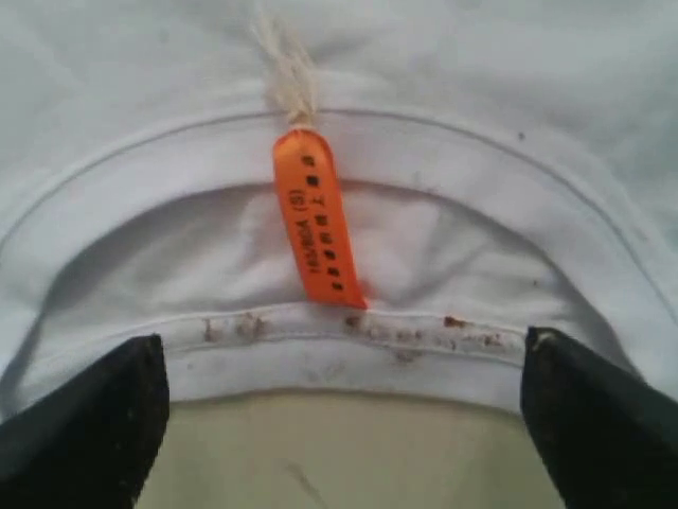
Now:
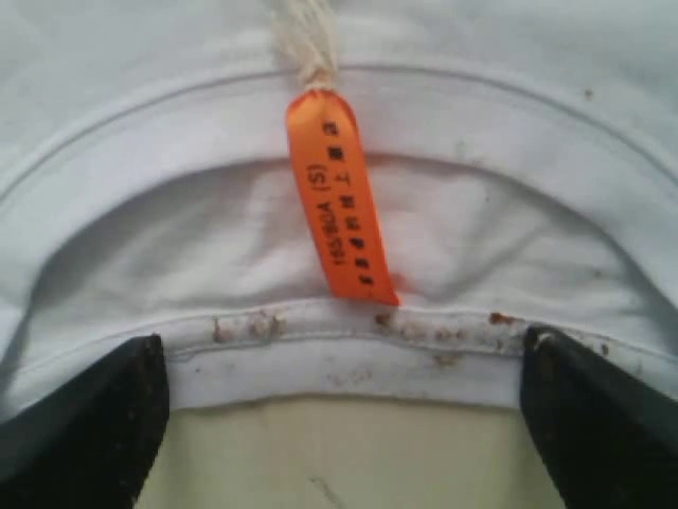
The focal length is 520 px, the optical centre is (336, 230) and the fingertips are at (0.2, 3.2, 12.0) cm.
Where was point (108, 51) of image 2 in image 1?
[125, 93]
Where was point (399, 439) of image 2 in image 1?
[368, 429]
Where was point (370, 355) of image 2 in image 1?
[341, 353]
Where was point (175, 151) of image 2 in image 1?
[178, 176]
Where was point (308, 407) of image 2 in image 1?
[287, 401]
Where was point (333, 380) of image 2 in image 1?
[309, 375]
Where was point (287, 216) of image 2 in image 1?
[271, 232]
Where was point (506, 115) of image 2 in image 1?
[455, 151]
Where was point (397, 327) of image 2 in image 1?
[364, 328]
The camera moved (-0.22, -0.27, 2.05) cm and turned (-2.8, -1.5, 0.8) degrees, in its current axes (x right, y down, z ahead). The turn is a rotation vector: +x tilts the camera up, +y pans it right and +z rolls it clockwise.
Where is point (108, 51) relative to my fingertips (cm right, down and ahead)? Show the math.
In image 1: (125, 93)
Lens distortion: small
Corrected for the turn = (125, 93) rotated by (2.8, 1.5, -0.8) degrees = (136, 70)
Shift in x = 136 - 108 = 28 px
Pixels from centre = 136 - 336 = -200 px
Depth = (focal length * move right - pixels from centre * move ahead) / shift = (520 * (-0.22) - (-200) * 2.05) / 28 = (-114.4 - (-410)) / 28 = 295.6 / 28 = 10.6 cm
Right of the camera = (x - centre x) * depth / focal length = (108 - 336) * 10.6 / 520 = -4.6 cm
Down from the camera = (y - centre y) * depth / focal length = (51 - 230) * 10.6 / 520 = -3.6 cm
Offset = (right, down, depth) - fingertips = (-4.6, -3.6, 10.6) - (0.2, 3.2, 12.0) = (-4.8, -6.8, -1.4) cm
Between the fingers? no
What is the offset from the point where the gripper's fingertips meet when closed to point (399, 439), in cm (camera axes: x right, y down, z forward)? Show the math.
In image 1: (368, 429)
Lens distortion: small
Corrected for the turn = (368, 429) rotated by (2.8, 1.5, -0.8) degrees = (384, 400)
Shift in y = 400 - 439 = -39 px
Pixels from centre = 400 - 230 = 170 px
Depth = (focal length * move down - pixels from centre * move ahead) / shift = (520 * (-0.27) - 170 * 2.05) / (-39) = (-140.4 - 348.5) / (-39) = -488.9 / (-39) = 12.5 cm
Right of the camera = (x - centre x) * depth / focal length = (399 - 336) * 12.5 / 520 = 1.5 cm
Down from the camera = (y - centre y) * depth / focal length = (439 - 230) * 12.5 / 520 = 5.0 cm
Offset = (right, down, depth) - fingertips = (1.5, 5.0, 12.5) - (0.2, 3.2, 12.0) = (1.3, 1.8, 0.5) cm
Between the fingers? no
